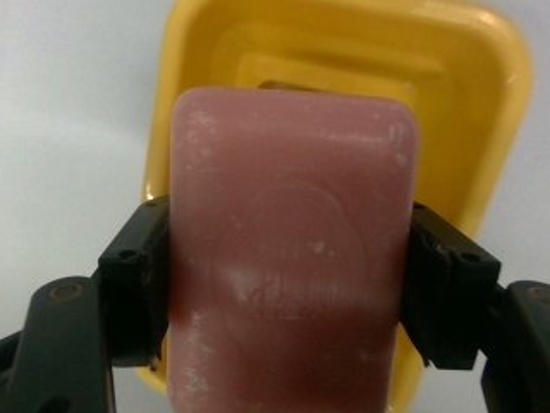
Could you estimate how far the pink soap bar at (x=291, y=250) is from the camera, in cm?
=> About 6.5 cm.
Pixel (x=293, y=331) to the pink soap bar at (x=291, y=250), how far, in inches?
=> That's roughly 0.6 in.
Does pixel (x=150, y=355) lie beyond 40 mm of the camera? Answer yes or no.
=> yes
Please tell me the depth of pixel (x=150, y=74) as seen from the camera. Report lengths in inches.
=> I'd estimate 5.0 in.
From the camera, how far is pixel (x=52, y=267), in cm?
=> The camera is 14.8 cm from pixel (x=52, y=267).
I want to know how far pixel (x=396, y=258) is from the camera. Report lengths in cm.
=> Pixel (x=396, y=258) sits about 7.0 cm away.
